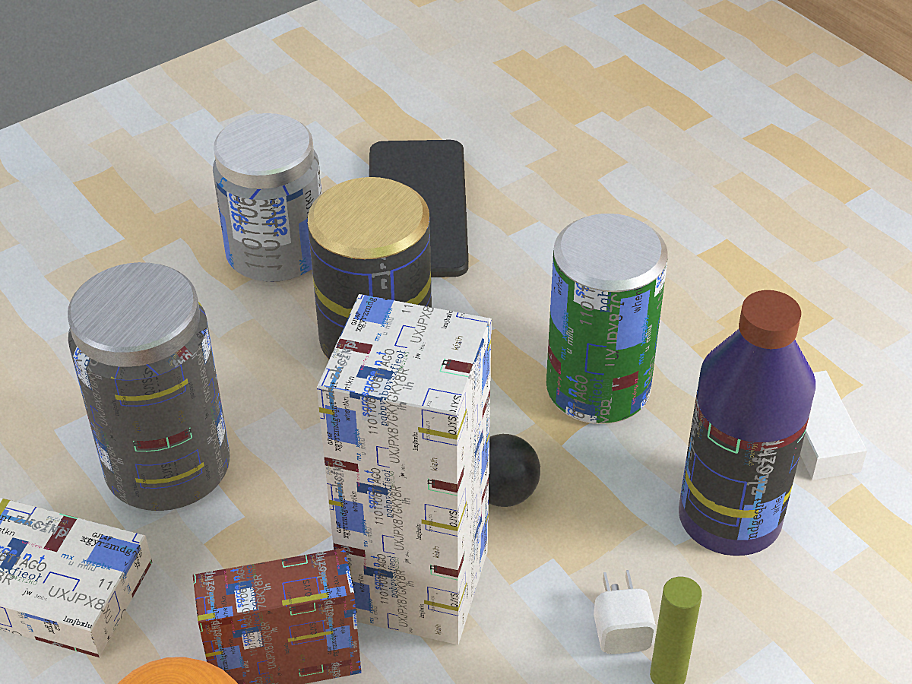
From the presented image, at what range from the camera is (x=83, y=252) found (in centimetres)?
105.5

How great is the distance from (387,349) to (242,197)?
0.29 meters

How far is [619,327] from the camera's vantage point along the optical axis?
87.7cm

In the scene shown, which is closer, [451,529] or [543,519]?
[451,529]

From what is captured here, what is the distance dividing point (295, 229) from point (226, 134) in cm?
7.7

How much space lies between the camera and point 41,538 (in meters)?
0.85

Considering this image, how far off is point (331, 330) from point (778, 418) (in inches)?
11.74

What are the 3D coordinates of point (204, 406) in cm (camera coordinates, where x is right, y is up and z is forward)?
(-14.2, -3.7, 85.3)

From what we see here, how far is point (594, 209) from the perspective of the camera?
1.08 m

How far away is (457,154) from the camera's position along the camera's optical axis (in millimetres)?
1116

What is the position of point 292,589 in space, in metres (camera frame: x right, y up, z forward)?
(-0.083, -0.125, 0.766)

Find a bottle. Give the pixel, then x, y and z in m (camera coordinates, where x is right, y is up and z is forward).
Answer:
(748, 430), at (0.153, -0.046, 0.795)

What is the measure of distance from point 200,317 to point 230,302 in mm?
184

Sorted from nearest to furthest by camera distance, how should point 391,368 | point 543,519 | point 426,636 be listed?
point 391,368
point 426,636
point 543,519

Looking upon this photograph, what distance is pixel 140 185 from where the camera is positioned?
110.7 centimetres

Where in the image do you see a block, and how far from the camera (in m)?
[831,435], 0.906 m

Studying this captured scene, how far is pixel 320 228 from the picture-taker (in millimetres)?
906

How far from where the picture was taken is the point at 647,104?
3.843 ft

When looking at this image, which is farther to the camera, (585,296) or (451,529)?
(585,296)
